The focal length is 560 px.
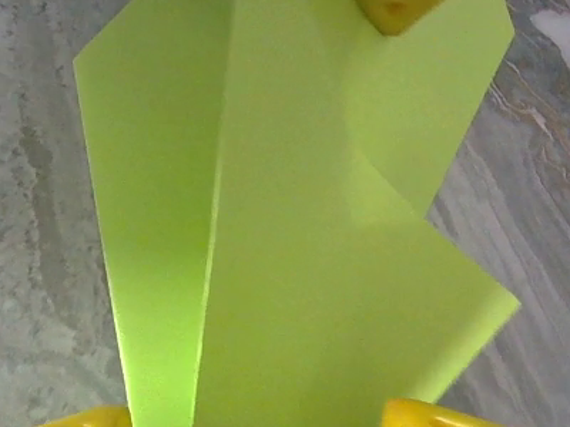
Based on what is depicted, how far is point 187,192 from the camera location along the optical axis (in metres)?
0.132

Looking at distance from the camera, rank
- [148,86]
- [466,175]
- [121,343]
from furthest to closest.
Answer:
[466,175] → [148,86] → [121,343]

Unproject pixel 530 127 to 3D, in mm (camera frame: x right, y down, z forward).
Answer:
(74, -26, 172)

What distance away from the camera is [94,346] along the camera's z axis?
11.5cm

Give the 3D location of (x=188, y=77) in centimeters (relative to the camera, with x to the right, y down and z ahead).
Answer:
(-2.5, -3.5, 14.1)

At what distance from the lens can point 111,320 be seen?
118 mm

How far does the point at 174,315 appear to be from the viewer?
0.400 ft

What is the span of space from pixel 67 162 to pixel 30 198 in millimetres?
12

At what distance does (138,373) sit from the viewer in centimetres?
11.6

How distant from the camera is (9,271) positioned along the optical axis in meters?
0.114

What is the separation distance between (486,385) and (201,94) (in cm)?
10.2

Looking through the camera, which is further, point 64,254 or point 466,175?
point 466,175

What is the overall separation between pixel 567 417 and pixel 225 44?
13.1cm

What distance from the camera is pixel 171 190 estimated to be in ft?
0.429

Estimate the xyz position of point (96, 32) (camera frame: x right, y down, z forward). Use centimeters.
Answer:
(-4.8, -4.6, 13.8)

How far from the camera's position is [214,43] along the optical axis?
146mm

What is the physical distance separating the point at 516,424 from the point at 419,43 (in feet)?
0.320

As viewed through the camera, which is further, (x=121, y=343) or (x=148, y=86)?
(x=148, y=86)

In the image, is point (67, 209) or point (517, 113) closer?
point (67, 209)

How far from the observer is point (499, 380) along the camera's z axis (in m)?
0.143

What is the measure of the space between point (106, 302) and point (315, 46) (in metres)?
0.069

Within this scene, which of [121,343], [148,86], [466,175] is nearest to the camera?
[121,343]

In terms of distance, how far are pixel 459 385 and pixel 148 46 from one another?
115mm
